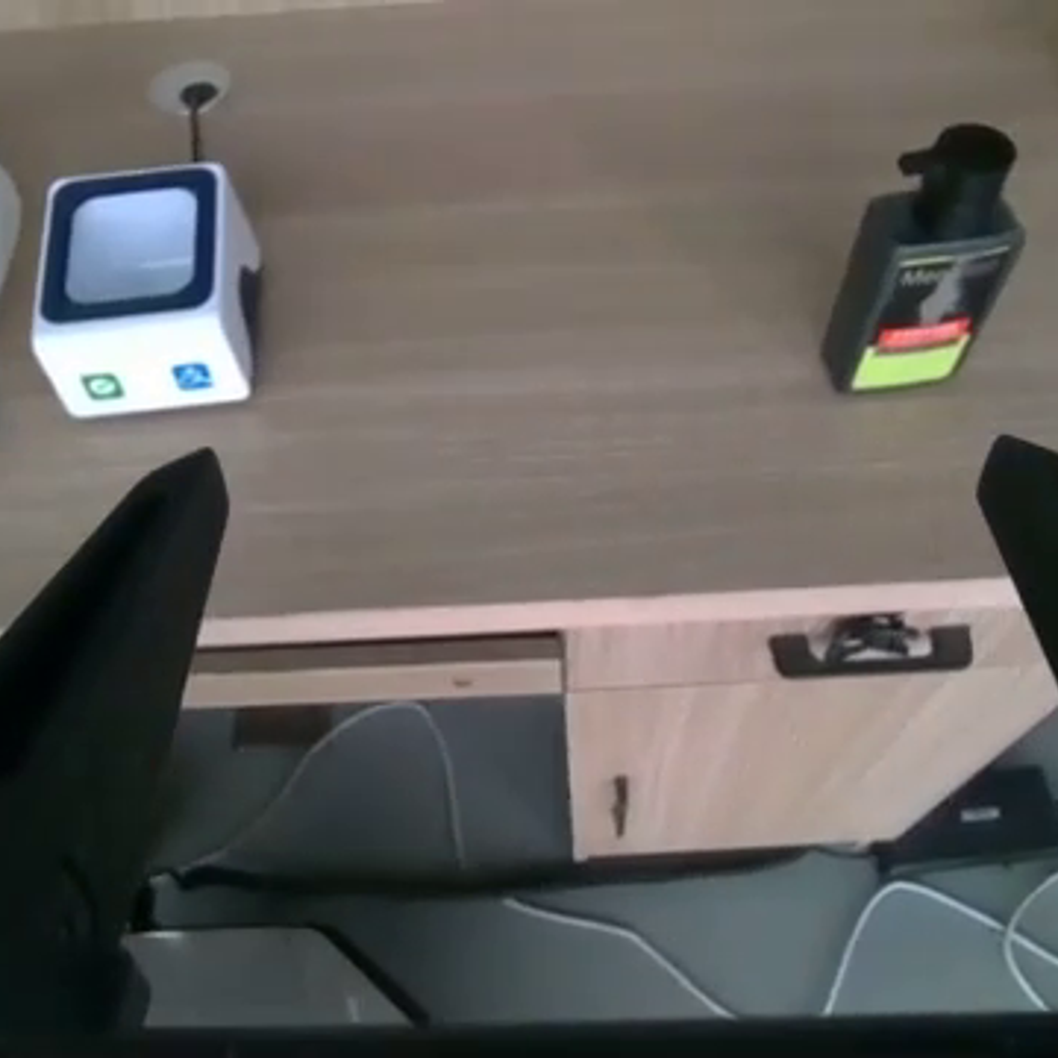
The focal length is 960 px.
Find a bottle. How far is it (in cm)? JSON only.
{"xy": [941, 233], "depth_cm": 39.6}
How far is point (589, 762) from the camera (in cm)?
68.7
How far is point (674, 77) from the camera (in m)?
0.624
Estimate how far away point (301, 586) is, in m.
0.437
